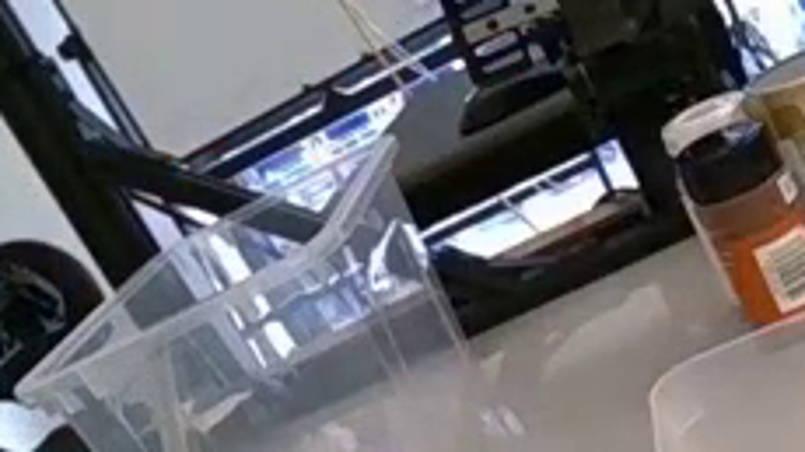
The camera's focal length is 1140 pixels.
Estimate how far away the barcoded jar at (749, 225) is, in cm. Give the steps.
Physical span ≈ 4.7 cm
Edges: (711, 246), (804, 196)
Apparent span = √((804 − 711)² + (246 − 196)²) = 106 px
Distance = focal length × physical span / apparent span = 1140 × 4.7 / 106 = 50.5 cm
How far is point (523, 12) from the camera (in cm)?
56.4
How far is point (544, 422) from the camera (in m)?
0.607
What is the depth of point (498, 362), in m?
0.720
